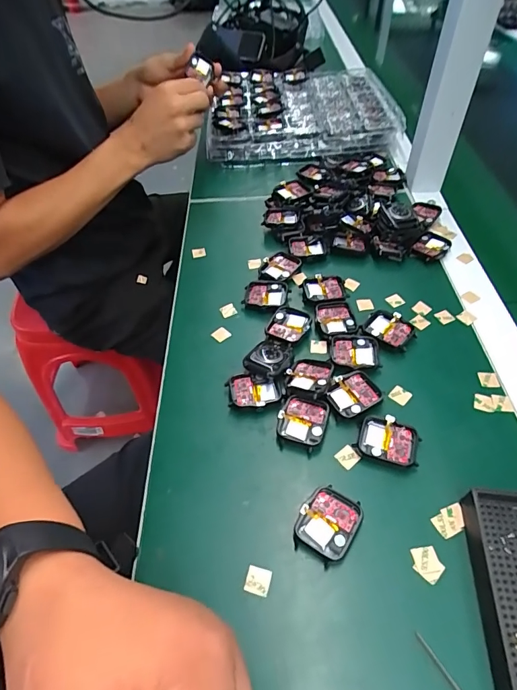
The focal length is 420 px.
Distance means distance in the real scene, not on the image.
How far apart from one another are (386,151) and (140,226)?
448 millimetres

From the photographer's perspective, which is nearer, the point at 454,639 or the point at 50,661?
the point at 50,661

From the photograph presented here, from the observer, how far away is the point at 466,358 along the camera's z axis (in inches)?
15.27

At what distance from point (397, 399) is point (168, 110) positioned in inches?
18.66

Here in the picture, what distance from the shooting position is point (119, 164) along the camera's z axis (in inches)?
22.37

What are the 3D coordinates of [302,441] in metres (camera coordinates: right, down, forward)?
(0.035, 0.075, 0.330)

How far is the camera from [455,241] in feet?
1.620

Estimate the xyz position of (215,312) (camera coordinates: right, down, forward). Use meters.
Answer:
(-0.045, -0.033, 0.439)

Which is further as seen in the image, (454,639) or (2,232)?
(2,232)

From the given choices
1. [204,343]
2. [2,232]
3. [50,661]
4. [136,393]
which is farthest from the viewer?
[136,393]

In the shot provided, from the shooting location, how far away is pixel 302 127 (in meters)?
0.621

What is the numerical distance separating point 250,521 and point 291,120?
591mm

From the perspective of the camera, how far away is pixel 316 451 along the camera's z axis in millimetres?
331

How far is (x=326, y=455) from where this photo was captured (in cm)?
32.9

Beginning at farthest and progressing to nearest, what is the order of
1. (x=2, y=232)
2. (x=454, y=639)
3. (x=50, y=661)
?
(x=2, y=232)
(x=454, y=639)
(x=50, y=661)

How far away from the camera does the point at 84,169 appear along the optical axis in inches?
21.75

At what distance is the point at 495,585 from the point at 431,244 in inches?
14.05

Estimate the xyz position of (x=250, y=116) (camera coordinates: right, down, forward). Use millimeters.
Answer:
(-12, -358, 658)

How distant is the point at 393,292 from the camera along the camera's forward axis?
45.0cm

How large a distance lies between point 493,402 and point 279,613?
23.8 cm

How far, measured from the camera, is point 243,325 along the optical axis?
0.425m

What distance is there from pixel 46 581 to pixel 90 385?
1226mm

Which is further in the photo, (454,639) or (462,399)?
(462,399)
